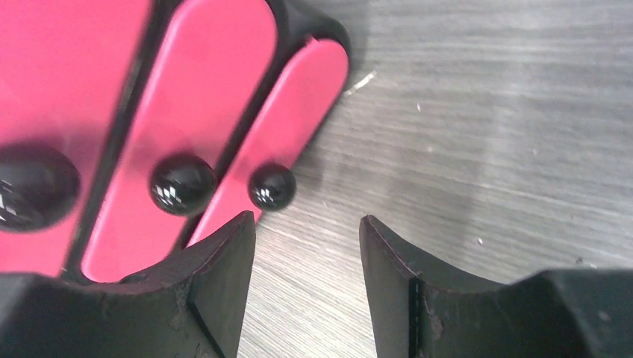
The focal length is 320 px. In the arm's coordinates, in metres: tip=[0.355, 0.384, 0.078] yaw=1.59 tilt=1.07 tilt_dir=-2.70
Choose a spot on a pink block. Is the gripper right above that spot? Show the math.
Pink block: at (308, 86)
Spot straight below the gripper: (368, 216)
Offset right in the picture ≈ -0.014 m
Offset up in the picture ≈ 0.072 m
Picture right, in the arm's axes = (cos(yaw), sin(yaw)) = (cos(1.59), sin(1.59)) = (-0.019, 1.000)
Picture up, in the arm's axes = (-sin(yaw), cos(yaw)) = (-1.000, -0.019)
Move = offset right × picture right + offset up × picture up = -0.014 × (-0.019, 1.000) + 0.072 × (-1.000, -0.019) = (-0.072, -0.015) m
Goal = tip + move = (0.355, 0.384) + (-0.072, -0.015) = (0.283, 0.369) m
Distance to move = √((-0.072)² + (-0.015)²) = 0.074 m
Lined up (within 0.02 m)? 0.074 ≥ 0.02, so no
